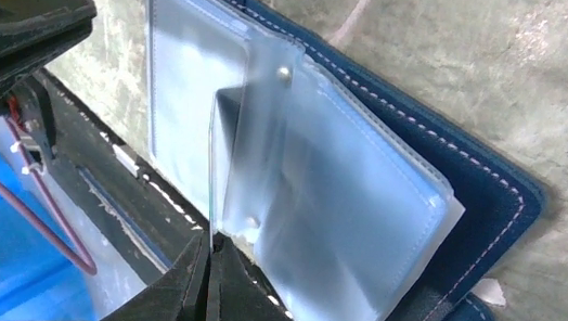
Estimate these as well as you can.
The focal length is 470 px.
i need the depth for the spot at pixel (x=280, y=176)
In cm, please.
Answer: It's roughly 16.7 centimeters from the lens.
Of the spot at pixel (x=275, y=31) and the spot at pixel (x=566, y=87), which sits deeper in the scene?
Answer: The spot at pixel (x=275, y=31), it's more distant.
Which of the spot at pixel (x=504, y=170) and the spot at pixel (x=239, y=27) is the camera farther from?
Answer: The more distant is the spot at pixel (x=239, y=27).
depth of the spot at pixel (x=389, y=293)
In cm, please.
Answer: 14.0 centimeters or so.
